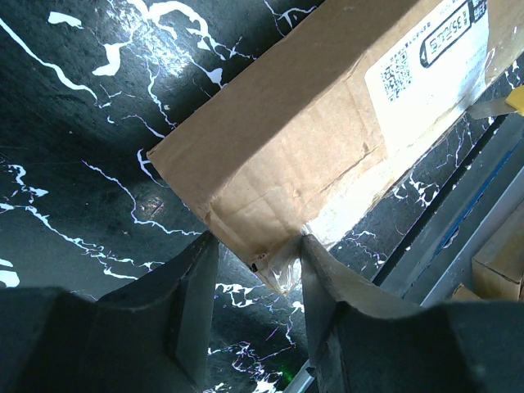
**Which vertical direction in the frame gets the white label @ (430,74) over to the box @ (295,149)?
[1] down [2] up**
[1] down

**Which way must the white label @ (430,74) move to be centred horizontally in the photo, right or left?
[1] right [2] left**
[2] left

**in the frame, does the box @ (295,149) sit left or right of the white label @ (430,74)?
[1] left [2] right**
[1] left

